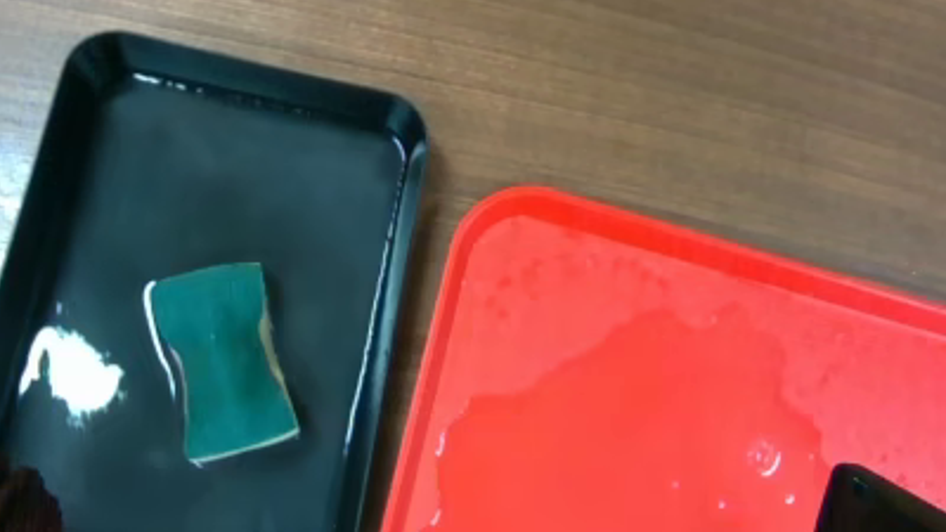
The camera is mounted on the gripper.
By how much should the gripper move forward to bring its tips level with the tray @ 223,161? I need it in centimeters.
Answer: 32.1 centimetres ahead.
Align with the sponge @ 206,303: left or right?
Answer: Left, judging by the image.
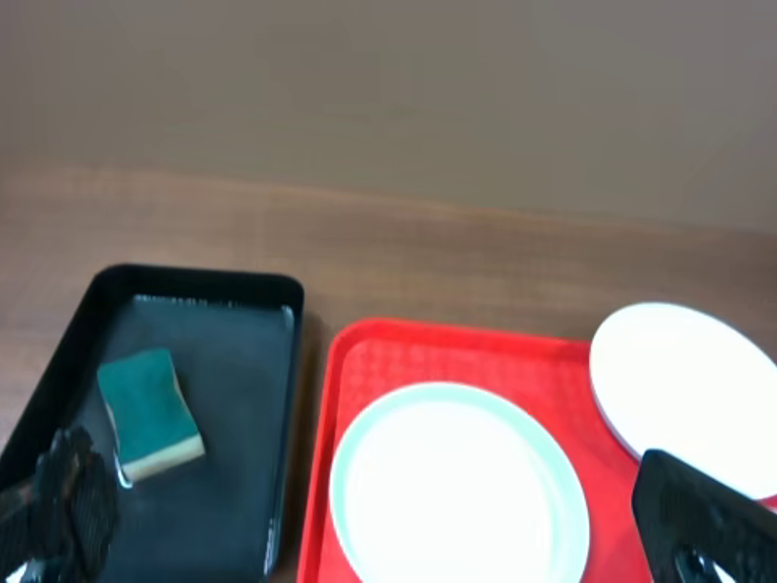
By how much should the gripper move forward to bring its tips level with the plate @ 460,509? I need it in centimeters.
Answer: 20.3 centimetres ahead.
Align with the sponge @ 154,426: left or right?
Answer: Left, judging by the image.
